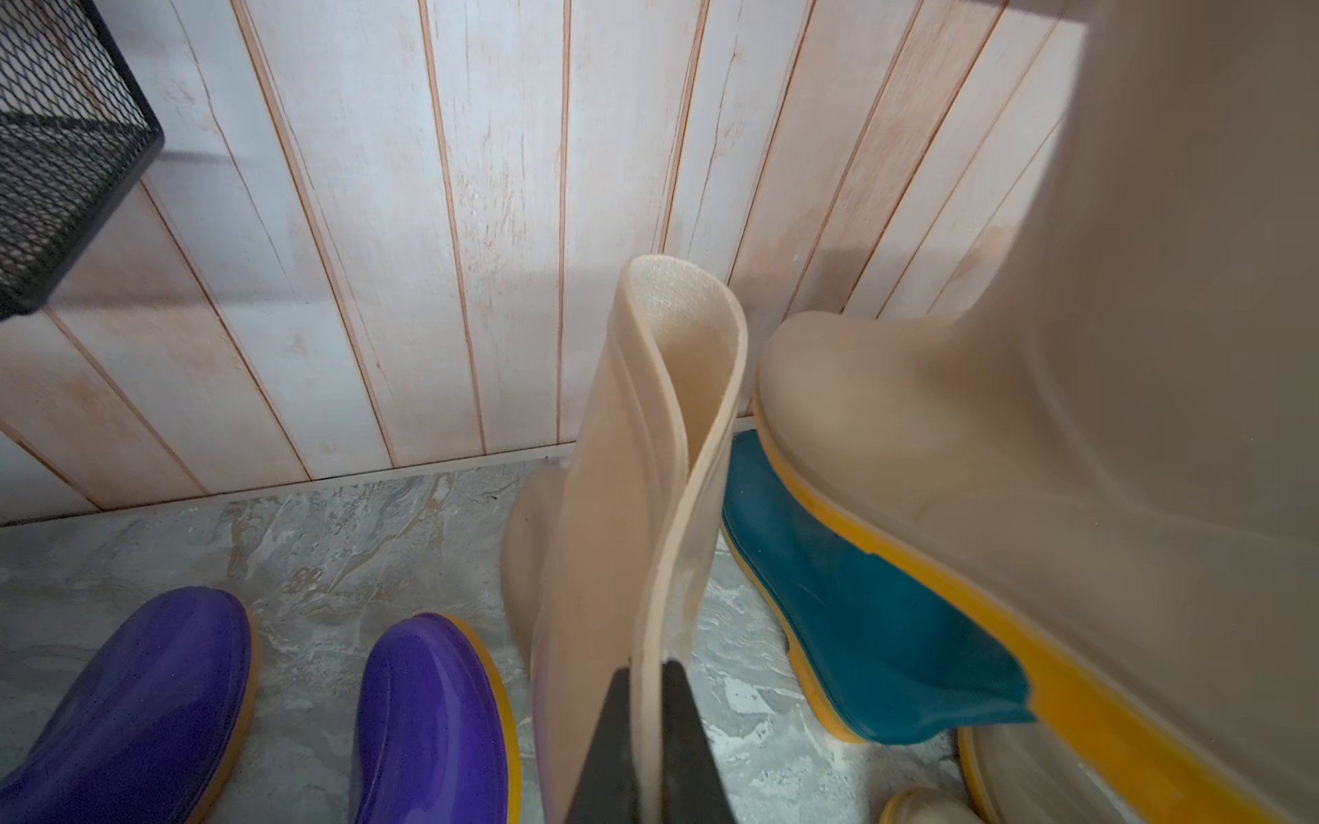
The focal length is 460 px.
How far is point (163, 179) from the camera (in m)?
0.228
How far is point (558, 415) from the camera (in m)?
0.429
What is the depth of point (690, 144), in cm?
29.2
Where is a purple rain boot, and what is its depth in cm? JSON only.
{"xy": [437, 768], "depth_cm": 21.3}
